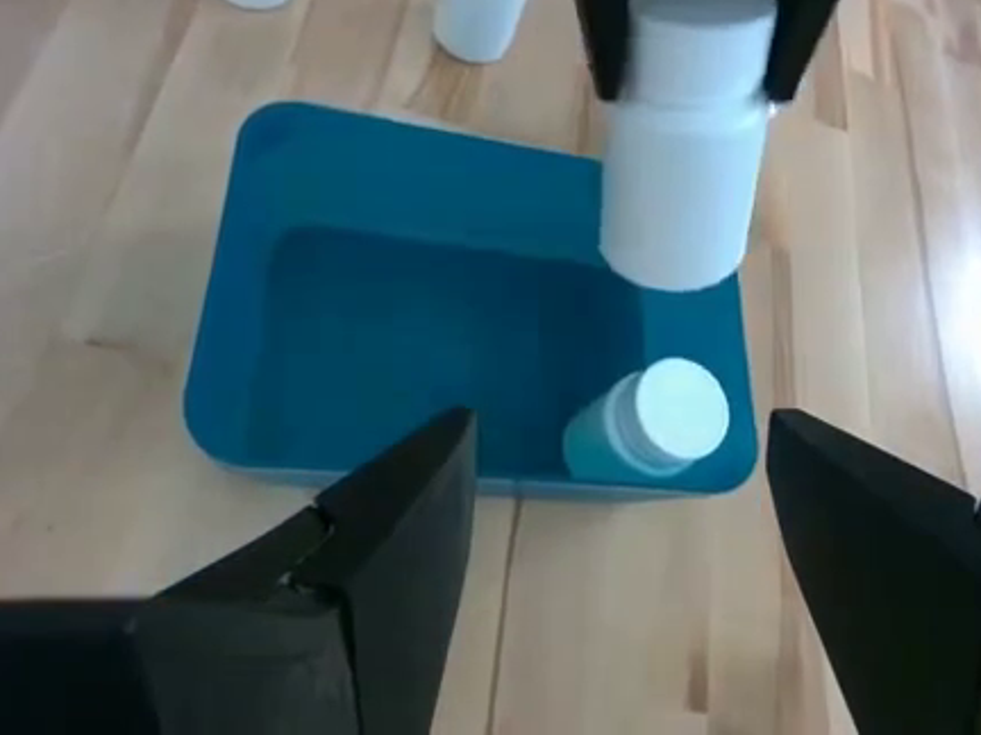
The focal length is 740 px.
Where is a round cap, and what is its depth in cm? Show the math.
Position in the image: (702, 12)
Endpoints: (632, 38), (770, 38)
Span in the image = 770 − 632 = 138 px
True span ≈ 2.9 cm
Depth = focal length × true span / span in the image = 740 × 2.9 / 138 = 15.6 cm
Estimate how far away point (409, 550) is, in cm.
6.9
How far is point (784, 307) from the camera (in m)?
0.378
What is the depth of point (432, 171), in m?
0.291
